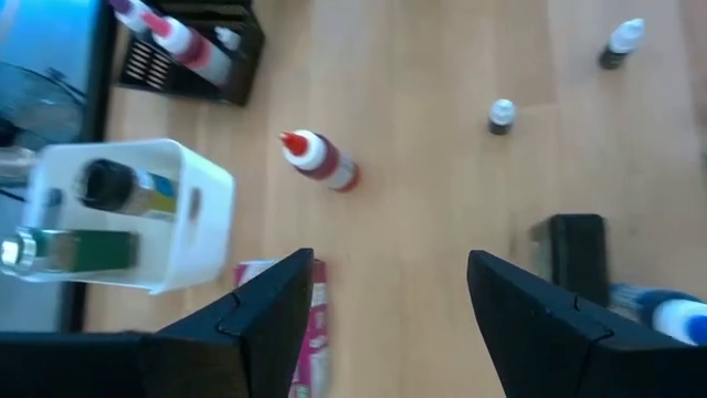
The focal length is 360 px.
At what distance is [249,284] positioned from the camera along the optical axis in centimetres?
7.9

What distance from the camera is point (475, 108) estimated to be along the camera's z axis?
32.6cm

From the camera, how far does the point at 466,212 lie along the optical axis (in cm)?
31.4

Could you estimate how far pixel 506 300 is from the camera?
82 millimetres

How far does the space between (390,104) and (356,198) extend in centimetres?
9.8

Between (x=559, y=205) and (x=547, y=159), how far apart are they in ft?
0.130

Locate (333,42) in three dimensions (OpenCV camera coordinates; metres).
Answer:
(-0.025, -0.171, 0.381)

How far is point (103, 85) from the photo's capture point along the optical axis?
0.464m

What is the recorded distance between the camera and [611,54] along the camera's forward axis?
0.282 meters

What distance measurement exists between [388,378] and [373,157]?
0.201 meters

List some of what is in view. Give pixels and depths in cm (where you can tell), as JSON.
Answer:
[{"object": "white bin", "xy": [132, 216]}, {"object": "red-capped bottle", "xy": [320, 163], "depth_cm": 27.3}]

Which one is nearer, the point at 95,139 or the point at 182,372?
the point at 182,372

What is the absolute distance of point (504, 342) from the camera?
3.30 inches

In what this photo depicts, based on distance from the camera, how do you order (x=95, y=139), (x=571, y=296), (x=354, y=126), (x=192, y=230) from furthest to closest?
(x=95, y=139), (x=354, y=126), (x=192, y=230), (x=571, y=296)

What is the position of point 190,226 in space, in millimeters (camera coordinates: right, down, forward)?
(-151, 21, 323)

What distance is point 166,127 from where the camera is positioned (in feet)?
1.421

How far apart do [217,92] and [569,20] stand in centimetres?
36.6
